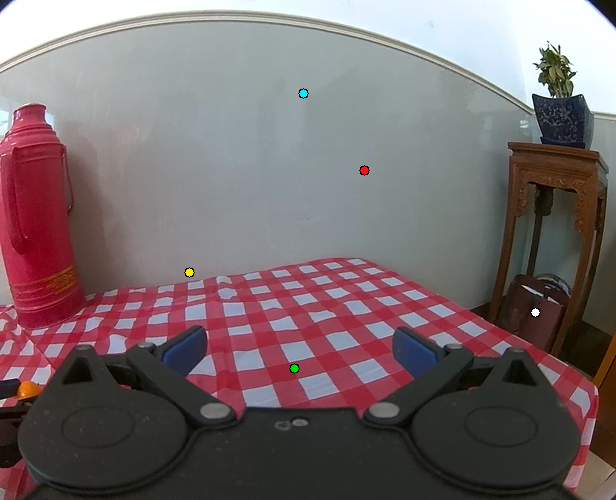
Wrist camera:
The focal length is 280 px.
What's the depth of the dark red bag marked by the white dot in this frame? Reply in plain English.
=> The dark red bag marked by the white dot sits about 607 mm away.
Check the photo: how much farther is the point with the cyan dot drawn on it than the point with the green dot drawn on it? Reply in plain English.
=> 232 mm more distance.
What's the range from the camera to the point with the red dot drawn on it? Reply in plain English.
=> I'd say 602 mm.
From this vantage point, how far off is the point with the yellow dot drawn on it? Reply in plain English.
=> The camera is 525 mm from the point with the yellow dot drawn on it.
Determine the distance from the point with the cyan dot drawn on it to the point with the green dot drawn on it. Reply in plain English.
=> I'd say 506 mm.
